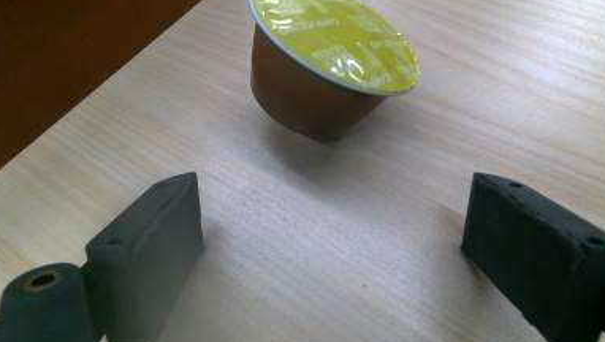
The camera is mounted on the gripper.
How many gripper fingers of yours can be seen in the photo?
Two of my gripper fingers can be seen.
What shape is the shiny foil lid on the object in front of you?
Round and flat
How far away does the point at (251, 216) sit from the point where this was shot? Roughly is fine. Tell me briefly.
Around 11 cm.
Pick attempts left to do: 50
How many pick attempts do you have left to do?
I have 50 pick attempts left to do.
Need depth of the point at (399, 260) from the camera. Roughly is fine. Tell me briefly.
Close to 10 cm.
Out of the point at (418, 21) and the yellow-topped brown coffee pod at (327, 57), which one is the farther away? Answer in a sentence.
The point at (418, 21) lies farther out.
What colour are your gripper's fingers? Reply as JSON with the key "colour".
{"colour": "black"}
